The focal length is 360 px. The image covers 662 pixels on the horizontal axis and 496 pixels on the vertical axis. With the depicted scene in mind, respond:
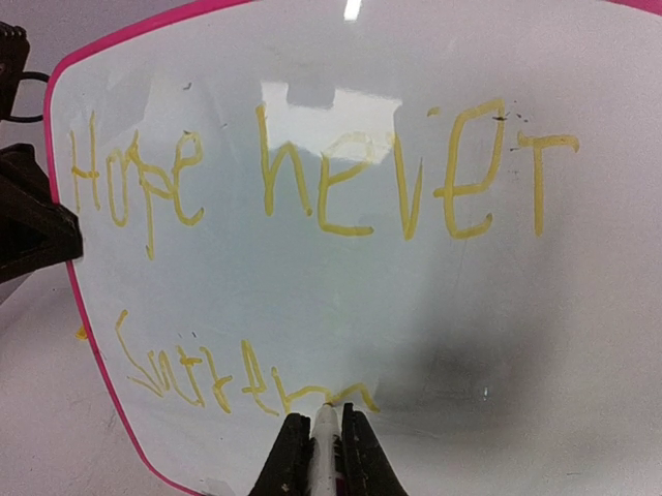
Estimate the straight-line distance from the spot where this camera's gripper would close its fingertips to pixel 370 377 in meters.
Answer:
0.041

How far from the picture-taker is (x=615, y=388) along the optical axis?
0.343ft

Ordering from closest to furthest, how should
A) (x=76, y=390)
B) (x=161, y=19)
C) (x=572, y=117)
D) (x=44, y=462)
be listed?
(x=572, y=117) < (x=161, y=19) < (x=44, y=462) < (x=76, y=390)

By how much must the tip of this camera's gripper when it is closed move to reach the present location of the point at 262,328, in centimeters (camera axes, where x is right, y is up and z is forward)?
(-2.7, 2.0, 4.5)

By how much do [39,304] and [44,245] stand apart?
379 mm

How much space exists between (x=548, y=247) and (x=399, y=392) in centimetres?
7.8

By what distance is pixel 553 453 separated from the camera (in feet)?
0.399

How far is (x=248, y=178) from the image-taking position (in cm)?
12.0

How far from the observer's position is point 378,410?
13.6 centimetres

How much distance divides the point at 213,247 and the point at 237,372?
0.194ft

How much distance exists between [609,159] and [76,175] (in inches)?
8.63

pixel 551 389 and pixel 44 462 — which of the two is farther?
pixel 44 462

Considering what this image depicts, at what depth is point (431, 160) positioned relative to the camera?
10.2 centimetres

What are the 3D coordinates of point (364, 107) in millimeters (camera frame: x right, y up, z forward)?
(13, 43, 103)

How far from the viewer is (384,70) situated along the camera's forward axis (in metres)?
0.097

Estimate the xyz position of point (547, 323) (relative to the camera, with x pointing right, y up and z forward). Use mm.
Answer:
(79, -26, 106)

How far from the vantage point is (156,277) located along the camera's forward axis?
14.7cm

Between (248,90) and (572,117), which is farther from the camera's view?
(248,90)

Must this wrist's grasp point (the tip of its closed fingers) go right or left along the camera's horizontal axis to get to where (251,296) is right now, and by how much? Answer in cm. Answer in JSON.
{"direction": "left", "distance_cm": 3.0}

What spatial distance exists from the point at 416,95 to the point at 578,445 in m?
0.165

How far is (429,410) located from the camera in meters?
0.130

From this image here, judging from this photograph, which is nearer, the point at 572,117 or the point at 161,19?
the point at 572,117

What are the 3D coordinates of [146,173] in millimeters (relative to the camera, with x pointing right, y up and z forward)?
(-72, 31, 132)

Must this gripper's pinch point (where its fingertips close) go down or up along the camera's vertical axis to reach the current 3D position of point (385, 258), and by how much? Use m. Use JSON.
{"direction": "up", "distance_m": 0.048}

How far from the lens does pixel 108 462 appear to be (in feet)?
0.795

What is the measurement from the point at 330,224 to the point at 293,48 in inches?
2.36

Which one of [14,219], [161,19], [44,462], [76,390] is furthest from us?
[76,390]
